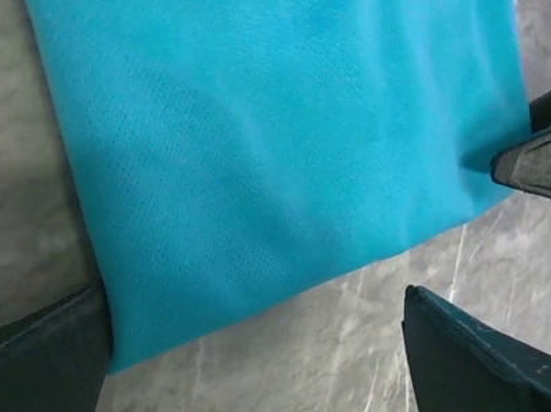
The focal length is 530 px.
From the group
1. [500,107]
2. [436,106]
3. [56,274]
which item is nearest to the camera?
[56,274]

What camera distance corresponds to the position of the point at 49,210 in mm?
140

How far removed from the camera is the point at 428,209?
23.0cm

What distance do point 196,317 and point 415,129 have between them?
0.390ft

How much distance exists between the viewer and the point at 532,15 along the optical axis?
0.328 metres

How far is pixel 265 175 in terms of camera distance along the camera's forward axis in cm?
17.3

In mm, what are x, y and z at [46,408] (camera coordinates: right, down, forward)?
(-46, 41, 105)

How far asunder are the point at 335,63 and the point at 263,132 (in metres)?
0.040

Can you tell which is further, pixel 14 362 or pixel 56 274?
pixel 56 274

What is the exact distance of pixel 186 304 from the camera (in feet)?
0.516

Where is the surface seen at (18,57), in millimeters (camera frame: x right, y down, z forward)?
(-64, -37, 134)

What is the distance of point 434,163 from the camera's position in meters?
0.228

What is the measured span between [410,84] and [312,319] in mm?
101

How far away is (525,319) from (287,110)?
0.854 ft

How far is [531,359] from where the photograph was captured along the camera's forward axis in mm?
90

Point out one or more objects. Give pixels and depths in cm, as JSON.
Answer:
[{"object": "teal cloth", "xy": [266, 106], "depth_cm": 17.3}]

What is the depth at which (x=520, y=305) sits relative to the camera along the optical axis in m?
0.342
